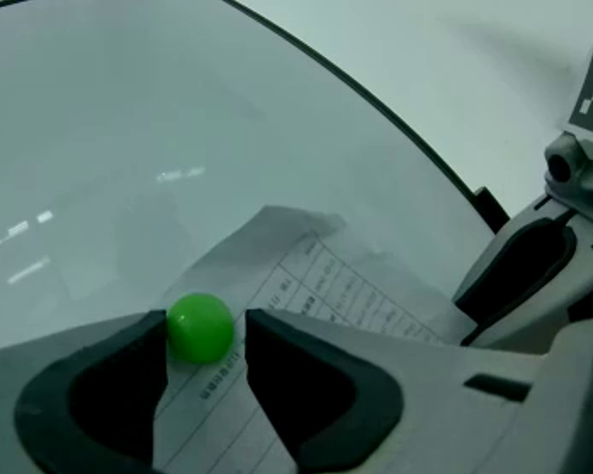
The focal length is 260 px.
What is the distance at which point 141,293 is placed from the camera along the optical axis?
0.102 metres

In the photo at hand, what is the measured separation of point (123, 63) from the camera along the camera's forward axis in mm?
149

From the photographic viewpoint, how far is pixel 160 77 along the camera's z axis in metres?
0.161

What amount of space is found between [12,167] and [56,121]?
4.5 centimetres

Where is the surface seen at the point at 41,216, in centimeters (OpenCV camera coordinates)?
(-12.3, -0.5, 8.5)

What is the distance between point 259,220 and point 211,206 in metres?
0.029

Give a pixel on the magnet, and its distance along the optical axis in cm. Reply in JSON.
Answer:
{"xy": [201, 327], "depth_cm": 10.1}

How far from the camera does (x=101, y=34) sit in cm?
15.1

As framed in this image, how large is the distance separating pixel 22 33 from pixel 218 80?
8.86 inches

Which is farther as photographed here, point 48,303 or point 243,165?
point 243,165

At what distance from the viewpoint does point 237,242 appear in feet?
0.446

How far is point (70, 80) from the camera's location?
11.8cm

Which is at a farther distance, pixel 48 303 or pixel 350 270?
pixel 350 270

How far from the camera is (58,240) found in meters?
0.088

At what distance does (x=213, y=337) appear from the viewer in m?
0.101

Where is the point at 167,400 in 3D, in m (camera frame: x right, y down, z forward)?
(-0.047, 0.070, 0.091)

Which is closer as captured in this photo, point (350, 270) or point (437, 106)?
point (350, 270)

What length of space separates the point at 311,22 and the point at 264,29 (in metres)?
0.549
